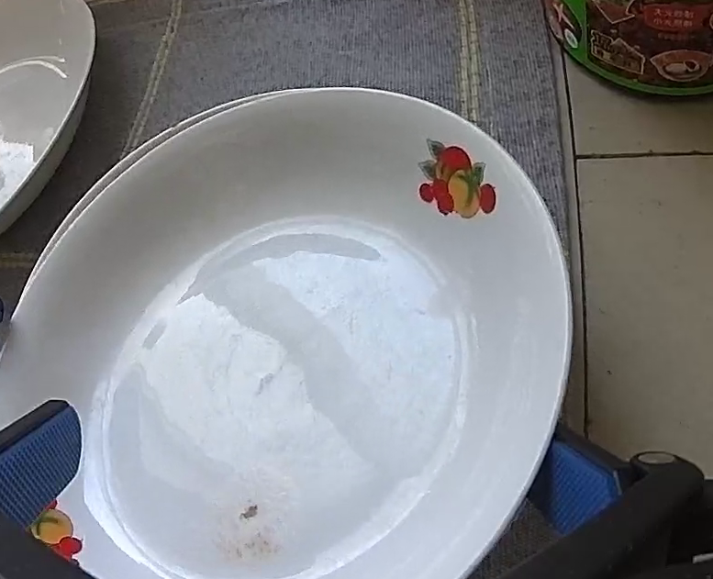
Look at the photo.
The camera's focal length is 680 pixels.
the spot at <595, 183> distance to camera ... 8.6 inches
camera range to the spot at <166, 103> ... 11.3 inches
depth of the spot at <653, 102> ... 8.9 inches
